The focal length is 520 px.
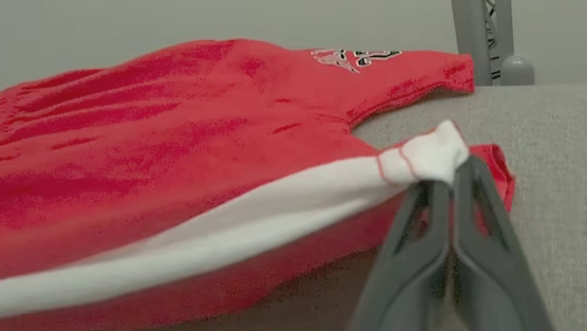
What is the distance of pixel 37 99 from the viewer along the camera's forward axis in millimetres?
374

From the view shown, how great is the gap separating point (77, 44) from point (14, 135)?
1.565 ft

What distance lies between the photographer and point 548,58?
1.798ft

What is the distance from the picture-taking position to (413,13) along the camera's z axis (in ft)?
1.878

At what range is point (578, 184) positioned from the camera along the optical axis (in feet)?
0.663

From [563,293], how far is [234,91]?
234 millimetres

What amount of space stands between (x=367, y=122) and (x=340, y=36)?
354mm

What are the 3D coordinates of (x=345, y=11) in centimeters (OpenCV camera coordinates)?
(5.8, -17.9, 60.2)

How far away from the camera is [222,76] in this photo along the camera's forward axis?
355 mm

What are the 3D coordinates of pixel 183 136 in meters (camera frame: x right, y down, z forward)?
(-0.054, -0.015, 0.291)

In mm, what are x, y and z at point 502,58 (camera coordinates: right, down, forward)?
(240, -126, 572)

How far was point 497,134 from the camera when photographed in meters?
0.250

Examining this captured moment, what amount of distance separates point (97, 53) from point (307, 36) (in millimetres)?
304

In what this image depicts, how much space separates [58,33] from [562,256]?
2.494 feet

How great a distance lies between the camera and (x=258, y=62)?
35.6 centimetres

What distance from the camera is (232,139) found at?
28.6 cm

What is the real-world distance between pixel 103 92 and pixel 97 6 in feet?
1.359

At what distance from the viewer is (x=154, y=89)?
360mm
